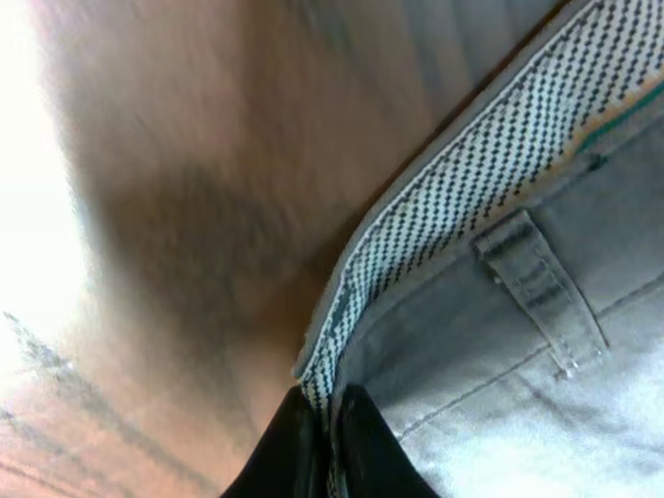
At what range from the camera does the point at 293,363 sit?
0.095m

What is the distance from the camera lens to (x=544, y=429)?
0.126 metres

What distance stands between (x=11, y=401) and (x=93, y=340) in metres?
0.020

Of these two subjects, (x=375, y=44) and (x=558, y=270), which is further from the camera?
(x=558, y=270)

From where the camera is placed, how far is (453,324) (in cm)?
9.9

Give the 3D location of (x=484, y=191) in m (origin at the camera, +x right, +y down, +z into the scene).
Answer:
(0.028, -0.011, 0.084)

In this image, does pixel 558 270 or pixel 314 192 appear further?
pixel 558 270

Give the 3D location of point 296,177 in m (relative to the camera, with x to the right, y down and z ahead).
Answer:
(-0.006, -0.011, 0.072)

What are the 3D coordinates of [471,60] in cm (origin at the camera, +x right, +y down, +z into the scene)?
(2.2, -2.9, 7.0)

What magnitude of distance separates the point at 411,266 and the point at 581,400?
2.91 inches

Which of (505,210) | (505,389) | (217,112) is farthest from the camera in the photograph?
(505,389)

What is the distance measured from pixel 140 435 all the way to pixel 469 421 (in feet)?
0.262

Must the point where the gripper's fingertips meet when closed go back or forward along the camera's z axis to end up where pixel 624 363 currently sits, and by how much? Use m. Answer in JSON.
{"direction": "forward", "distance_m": 0.024}

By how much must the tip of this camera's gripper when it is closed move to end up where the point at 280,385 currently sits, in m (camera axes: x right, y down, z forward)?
(-0.009, -0.004, 0.003)

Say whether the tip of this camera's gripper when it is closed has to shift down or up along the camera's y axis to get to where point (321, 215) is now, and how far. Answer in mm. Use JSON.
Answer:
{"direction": "up", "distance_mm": 40}

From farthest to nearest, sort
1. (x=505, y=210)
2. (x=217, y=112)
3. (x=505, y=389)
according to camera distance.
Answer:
(x=505, y=389) > (x=505, y=210) > (x=217, y=112)

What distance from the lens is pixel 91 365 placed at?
81mm

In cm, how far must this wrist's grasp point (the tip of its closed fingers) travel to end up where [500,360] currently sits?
4.5

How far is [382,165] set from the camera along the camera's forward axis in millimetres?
76

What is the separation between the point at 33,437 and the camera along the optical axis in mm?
86

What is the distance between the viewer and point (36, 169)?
61 millimetres

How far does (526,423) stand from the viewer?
0.123 m

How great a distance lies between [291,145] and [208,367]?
48 millimetres

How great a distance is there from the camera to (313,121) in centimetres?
6.8

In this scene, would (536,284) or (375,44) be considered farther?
(536,284)

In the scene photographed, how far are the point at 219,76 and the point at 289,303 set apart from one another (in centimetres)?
4.3
